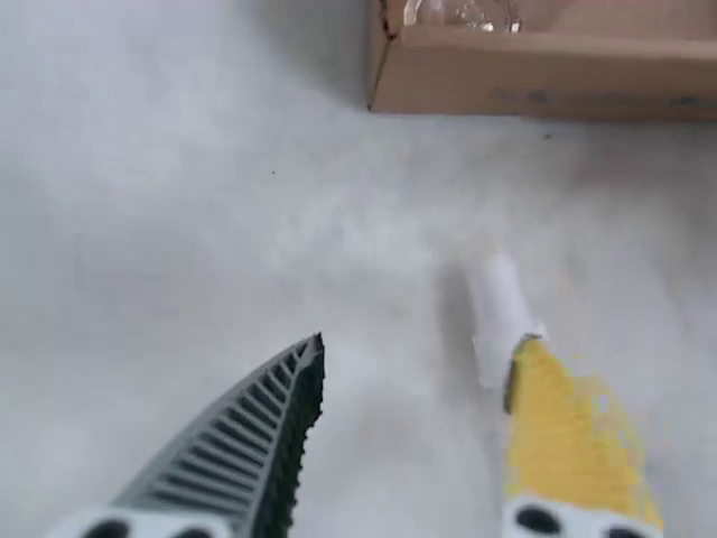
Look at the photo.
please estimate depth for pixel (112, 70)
The camera is 6.4 inches from pixel (112, 70).
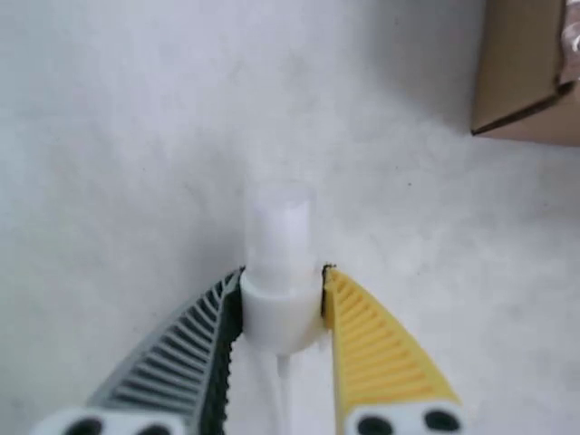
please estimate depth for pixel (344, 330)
The camera is 4.1 inches from pixel (344, 330).
